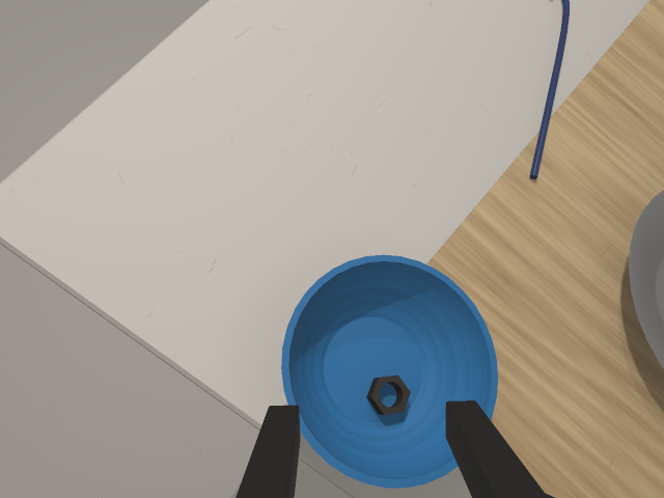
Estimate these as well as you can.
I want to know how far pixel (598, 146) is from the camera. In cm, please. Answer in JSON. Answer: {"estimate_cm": 30.4}
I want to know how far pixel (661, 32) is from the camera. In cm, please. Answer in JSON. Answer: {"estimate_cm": 35.2}
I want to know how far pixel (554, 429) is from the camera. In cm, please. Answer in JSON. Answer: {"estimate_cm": 24.0}
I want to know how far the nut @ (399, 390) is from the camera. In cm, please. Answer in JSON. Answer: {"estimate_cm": 21.9}
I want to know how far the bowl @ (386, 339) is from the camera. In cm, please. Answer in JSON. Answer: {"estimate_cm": 23.1}
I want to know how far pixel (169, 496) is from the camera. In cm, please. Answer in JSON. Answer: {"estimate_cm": 75.7}
